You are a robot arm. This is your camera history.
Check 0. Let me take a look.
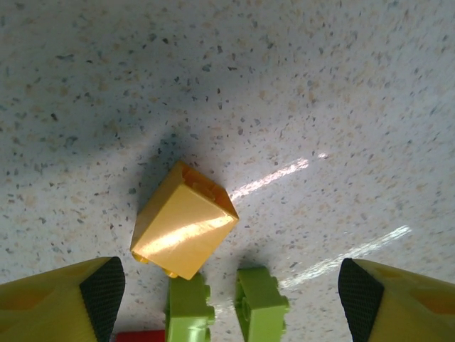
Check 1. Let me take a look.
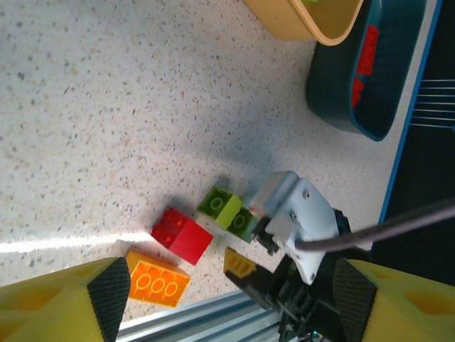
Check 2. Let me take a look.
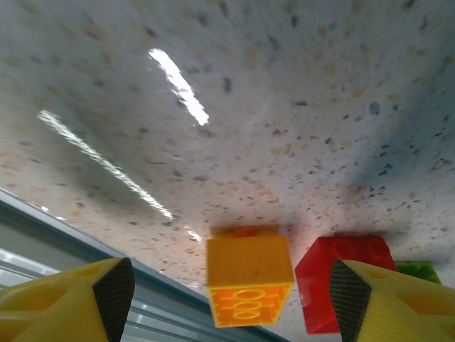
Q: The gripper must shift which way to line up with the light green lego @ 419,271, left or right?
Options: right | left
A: right
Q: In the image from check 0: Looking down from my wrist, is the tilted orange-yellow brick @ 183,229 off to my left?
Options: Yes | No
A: Yes
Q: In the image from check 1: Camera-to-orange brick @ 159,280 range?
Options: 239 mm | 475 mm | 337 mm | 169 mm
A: 239 mm
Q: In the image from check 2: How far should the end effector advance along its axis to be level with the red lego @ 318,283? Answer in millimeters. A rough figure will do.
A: 18 mm.
